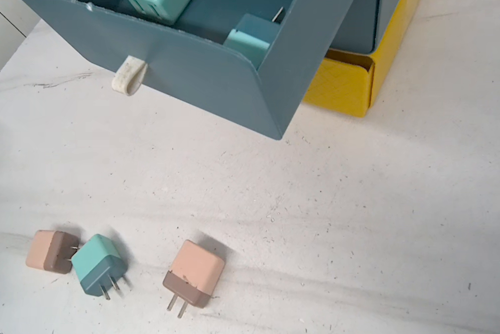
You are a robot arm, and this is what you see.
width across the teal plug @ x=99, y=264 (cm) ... 6
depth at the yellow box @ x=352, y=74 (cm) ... 29
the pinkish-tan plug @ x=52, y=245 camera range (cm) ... 37
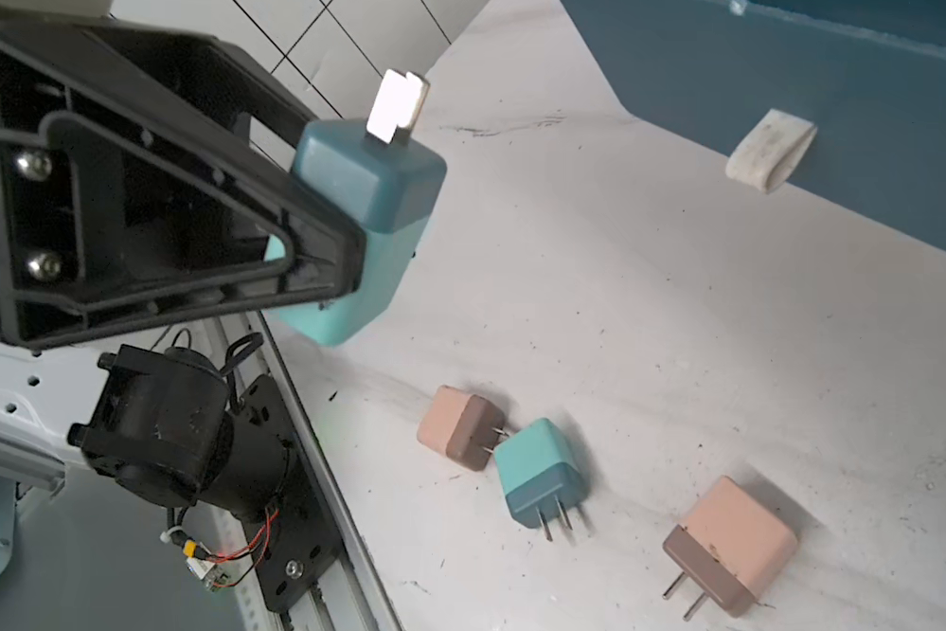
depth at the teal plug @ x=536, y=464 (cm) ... 37
